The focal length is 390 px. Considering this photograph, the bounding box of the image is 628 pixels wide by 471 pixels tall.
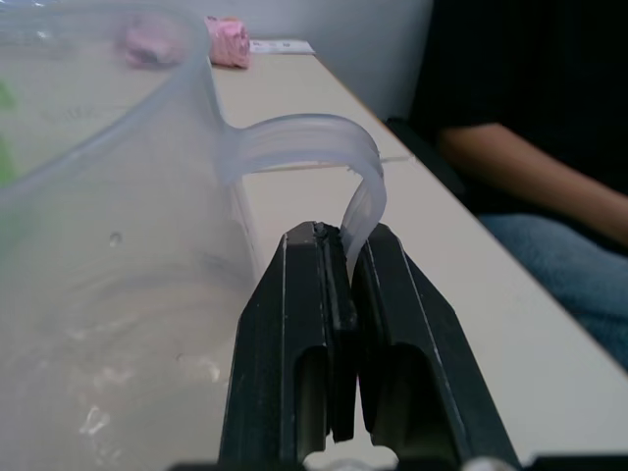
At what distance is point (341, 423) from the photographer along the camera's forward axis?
6.4cm

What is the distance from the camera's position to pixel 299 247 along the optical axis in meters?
0.071

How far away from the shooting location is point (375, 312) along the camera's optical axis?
61 mm

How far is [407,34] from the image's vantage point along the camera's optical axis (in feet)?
2.559

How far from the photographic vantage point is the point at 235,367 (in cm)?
5.7

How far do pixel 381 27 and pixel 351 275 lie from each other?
2.697ft

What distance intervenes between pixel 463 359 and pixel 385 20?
0.841 metres

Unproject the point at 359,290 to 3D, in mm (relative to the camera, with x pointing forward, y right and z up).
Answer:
(67, 8, -10)

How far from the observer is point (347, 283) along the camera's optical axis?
6.5 centimetres

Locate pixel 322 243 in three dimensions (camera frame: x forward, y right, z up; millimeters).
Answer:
(73, 1, -2)

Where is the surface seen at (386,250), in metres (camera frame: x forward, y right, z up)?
(0.072, 0.013, -0.003)

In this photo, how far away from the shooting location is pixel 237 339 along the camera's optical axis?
60 millimetres

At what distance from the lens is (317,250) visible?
0.231 feet

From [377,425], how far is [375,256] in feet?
0.096

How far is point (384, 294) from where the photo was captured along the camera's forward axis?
0.207ft
